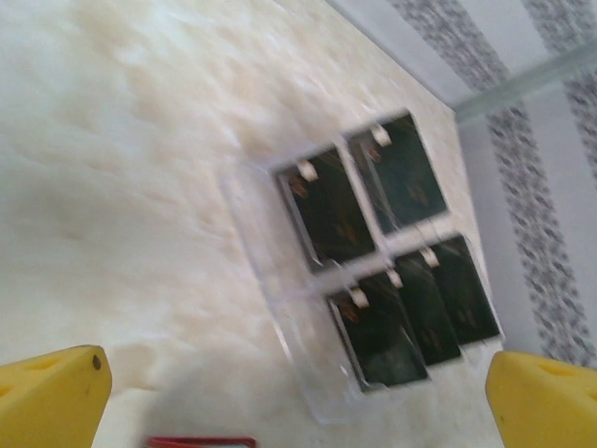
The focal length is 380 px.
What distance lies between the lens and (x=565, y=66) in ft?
2.169

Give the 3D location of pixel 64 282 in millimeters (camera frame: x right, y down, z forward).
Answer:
(-121, 30, 194)

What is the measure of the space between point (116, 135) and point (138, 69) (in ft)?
0.186

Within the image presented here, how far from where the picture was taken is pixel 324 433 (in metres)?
0.290

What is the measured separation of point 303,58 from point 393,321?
0.945 feet

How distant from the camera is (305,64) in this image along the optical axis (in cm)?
40.9

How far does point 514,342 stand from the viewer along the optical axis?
63.7 cm

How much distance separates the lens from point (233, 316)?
0.261 meters

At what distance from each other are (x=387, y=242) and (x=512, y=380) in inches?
8.31

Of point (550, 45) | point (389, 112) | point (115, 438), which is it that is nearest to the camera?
point (115, 438)

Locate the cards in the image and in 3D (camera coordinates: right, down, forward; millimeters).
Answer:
[331, 206], at (24, -13, 279)

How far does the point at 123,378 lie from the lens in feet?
0.659

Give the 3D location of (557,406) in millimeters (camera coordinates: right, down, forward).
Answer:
(49, 34, 70)

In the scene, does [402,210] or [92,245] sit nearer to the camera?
[92,245]

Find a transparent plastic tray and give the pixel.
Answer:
(283, 274)

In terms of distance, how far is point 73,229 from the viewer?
0.204m

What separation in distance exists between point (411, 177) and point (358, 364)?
0.147 m

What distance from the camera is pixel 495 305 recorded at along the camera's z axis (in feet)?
2.193
